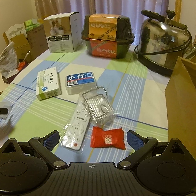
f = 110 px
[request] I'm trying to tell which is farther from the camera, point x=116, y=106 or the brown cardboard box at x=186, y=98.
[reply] point x=116, y=106
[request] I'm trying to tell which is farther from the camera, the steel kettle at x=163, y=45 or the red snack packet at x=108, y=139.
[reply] the steel kettle
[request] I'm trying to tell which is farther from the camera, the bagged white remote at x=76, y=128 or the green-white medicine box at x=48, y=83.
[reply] the green-white medicine box
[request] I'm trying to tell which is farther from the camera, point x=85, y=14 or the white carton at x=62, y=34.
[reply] point x=85, y=14
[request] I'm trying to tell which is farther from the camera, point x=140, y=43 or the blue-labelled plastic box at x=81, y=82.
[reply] point x=140, y=43
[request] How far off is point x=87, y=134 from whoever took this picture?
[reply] around 23.2 centimetres
